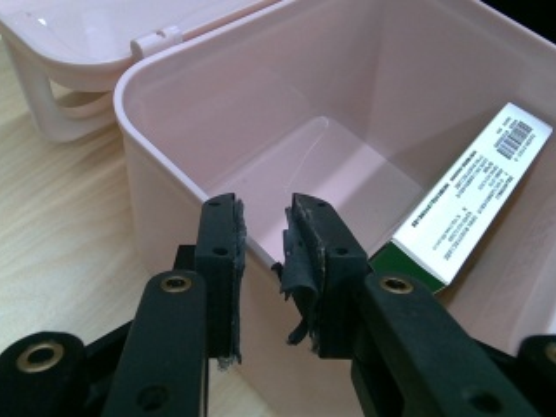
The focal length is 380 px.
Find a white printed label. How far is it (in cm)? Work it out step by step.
Pixel: (443, 228)
Edge pixels: (449, 172), (499, 206)
Span in pixels = sqrt((499 - 449)^2 + (206 - 172)^2) = 60 px
Real span ≈ 2.7 cm
Distance from the camera = focal length * real span / span in pixels = 380 * 2.7 / 60 = 17.1 cm
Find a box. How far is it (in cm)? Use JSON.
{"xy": [329, 99], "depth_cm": 30.7}
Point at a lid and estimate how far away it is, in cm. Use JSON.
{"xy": [80, 32], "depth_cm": 19.1}
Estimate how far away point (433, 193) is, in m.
0.174
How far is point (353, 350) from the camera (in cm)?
7.7
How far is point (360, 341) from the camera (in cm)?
7.4
